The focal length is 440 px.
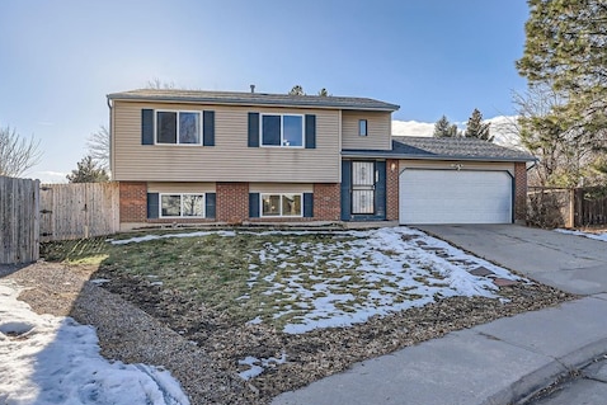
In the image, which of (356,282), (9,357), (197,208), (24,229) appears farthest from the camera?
(197,208)

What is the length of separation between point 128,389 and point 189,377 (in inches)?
21.0

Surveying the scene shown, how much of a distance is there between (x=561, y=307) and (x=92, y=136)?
3457 cm

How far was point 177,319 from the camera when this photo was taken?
19.4 ft

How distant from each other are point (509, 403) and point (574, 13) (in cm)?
1758

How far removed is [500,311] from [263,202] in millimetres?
10493

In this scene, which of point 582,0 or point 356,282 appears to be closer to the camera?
point 356,282

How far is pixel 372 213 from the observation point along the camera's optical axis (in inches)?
640

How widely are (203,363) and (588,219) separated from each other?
58.5ft

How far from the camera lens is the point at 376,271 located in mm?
9124

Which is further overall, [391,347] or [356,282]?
[356,282]

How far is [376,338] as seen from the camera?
5.14m

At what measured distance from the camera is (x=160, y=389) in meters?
3.67

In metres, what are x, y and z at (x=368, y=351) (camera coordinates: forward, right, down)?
(4.73, 0.71, 1.61)

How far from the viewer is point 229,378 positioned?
3969mm

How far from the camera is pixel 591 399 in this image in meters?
3.67

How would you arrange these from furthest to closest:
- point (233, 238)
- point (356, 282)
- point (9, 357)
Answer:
point (233, 238) > point (356, 282) > point (9, 357)

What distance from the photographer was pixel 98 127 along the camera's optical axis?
3406cm

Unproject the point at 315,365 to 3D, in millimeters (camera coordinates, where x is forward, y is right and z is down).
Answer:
(4324, 125, 1593)

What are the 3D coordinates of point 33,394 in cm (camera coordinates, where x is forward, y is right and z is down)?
(348, -203, 145)

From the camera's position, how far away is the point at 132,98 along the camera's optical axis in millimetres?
14569

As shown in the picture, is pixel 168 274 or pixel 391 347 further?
pixel 168 274

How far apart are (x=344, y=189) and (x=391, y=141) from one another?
2.97 m
